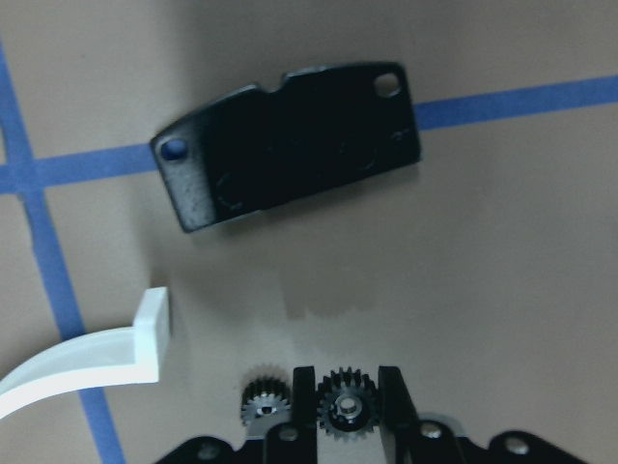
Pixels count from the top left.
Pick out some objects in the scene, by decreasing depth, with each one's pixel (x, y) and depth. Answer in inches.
1. white plastic part: [135, 354]; 6.0 in
2. black plastic part: [252, 148]; 6.0 in

